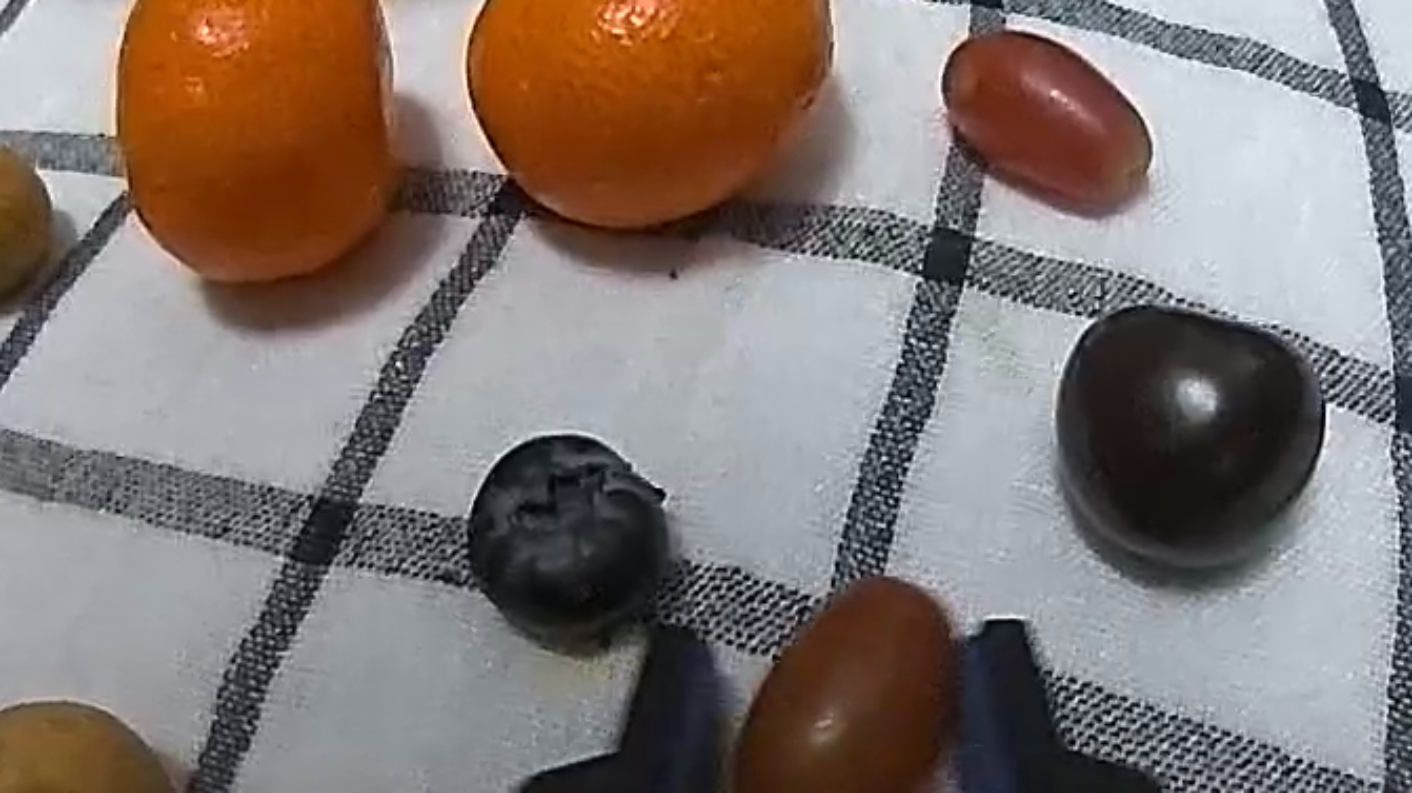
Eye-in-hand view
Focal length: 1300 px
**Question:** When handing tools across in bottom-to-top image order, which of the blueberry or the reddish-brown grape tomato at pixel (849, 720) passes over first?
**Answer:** the reddish-brown grape tomato

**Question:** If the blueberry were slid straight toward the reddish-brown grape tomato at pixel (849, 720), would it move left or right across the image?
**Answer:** right

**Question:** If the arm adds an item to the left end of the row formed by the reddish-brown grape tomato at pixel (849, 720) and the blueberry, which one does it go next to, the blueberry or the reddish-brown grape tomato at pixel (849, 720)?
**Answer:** the blueberry

